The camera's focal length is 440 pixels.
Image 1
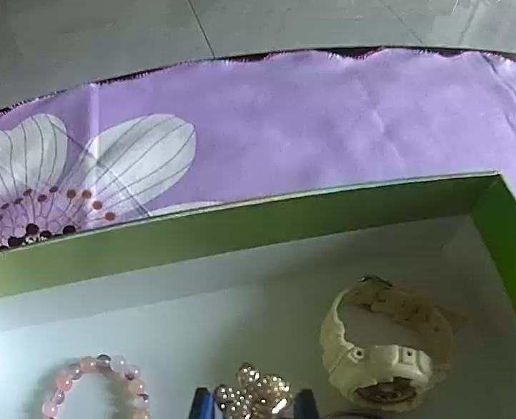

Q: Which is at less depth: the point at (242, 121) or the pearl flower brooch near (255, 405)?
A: pearl flower brooch near (255, 405)
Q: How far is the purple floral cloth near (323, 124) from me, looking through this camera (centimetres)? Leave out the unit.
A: 29.9
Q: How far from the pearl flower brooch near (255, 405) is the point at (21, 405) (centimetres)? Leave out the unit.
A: 13.9
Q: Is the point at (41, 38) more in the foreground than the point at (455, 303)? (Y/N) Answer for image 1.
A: N
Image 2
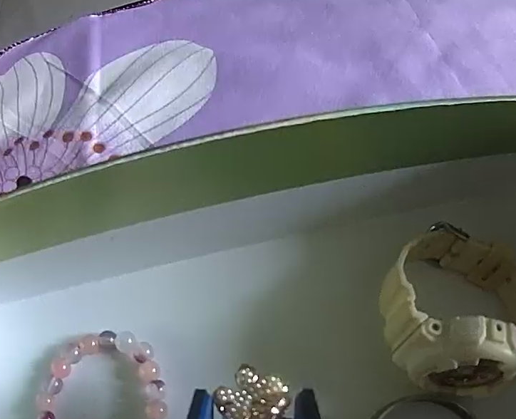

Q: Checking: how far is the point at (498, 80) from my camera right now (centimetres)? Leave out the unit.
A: 22.9
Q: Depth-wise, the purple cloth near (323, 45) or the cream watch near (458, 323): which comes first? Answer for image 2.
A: cream watch
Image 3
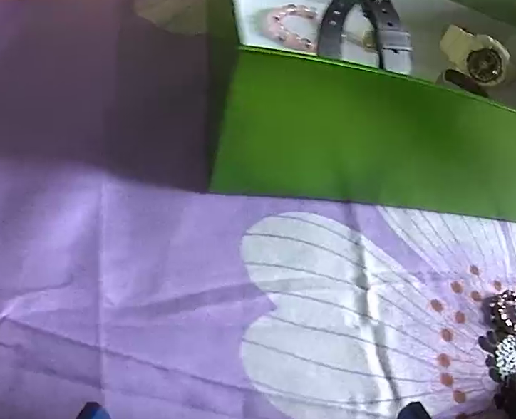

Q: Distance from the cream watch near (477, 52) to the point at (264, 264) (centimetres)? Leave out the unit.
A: 24.0
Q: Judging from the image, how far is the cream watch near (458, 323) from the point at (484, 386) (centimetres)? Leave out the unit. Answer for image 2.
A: 3.5
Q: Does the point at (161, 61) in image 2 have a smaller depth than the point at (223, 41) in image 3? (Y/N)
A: N
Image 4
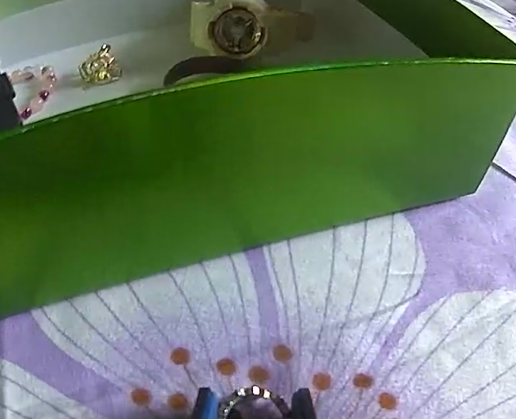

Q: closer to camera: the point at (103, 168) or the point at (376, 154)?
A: point at (103, 168)
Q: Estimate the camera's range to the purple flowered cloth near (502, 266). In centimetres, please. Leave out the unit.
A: 16.4
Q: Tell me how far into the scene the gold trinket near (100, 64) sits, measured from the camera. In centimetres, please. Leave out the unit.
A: 23.2
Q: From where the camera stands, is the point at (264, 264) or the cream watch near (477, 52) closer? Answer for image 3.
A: point at (264, 264)
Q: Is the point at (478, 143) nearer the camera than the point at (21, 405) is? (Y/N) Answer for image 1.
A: N
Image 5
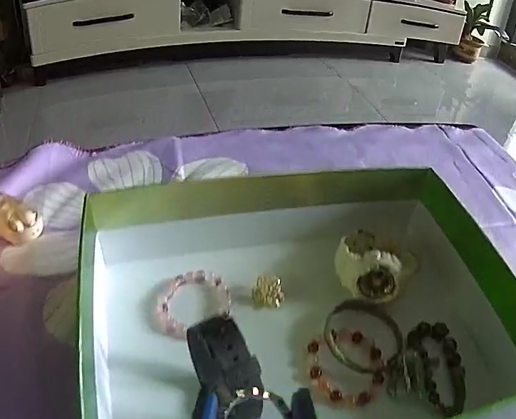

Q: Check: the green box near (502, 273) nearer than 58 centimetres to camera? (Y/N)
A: Y
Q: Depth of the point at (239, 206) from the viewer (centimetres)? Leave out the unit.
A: 33.0
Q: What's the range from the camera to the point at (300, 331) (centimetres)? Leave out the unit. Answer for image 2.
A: 16.0
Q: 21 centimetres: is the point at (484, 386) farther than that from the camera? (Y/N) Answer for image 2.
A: N
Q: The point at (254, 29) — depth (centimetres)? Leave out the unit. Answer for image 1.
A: 115.1
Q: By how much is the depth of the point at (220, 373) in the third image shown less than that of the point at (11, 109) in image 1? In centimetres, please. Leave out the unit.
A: 15.3
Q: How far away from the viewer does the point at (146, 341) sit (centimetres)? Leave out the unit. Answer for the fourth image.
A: 13.6
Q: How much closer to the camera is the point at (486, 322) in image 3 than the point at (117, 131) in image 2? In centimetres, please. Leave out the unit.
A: 2.9
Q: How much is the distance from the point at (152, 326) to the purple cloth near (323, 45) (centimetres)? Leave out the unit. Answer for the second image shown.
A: 17.6
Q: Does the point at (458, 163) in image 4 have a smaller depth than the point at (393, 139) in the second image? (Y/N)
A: N
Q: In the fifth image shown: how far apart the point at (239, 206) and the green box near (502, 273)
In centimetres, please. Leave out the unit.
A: 19.9
